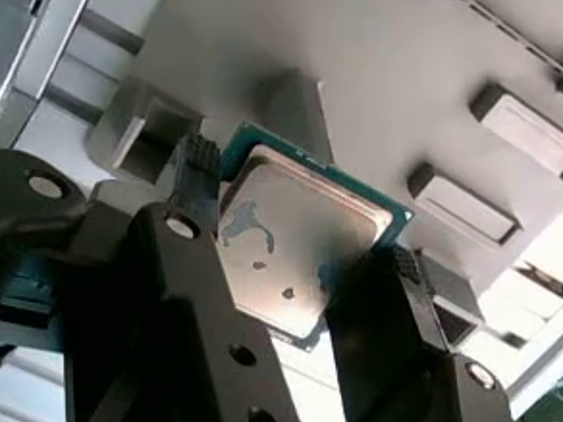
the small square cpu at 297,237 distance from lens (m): 0.15
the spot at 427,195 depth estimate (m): 0.37
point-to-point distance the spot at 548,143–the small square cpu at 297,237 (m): 0.25
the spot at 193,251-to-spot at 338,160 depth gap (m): 0.27
